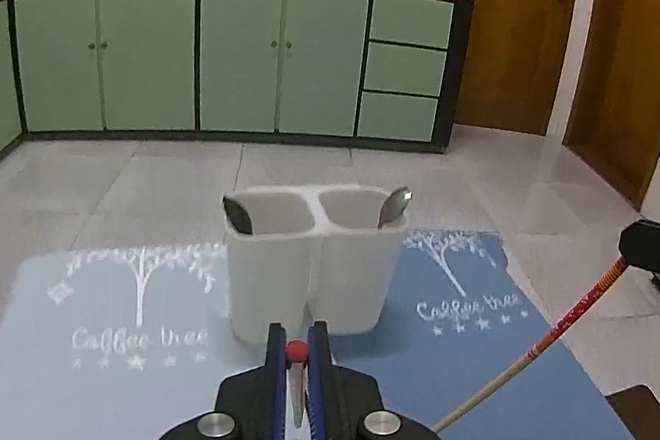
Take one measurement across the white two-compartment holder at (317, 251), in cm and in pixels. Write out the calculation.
True size ≈ 14.1 cm
Edges: (228, 266), (396, 257)
Apparent size = sqrt((396 - 228)^2 + (266 - 257)^2) = 168 px
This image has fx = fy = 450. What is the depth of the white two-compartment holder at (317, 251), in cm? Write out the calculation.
Distance = focal length * true size / apparent size = 450 * 14.1 / 168 = 37.8 cm
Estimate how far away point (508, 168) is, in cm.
210.3
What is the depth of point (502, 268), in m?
0.524
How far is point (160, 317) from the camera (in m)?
0.421
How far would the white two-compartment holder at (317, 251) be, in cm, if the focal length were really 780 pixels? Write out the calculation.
Distance = focal length * true size / apparent size = 780 * 14.1 / 168 = 65.5 cm
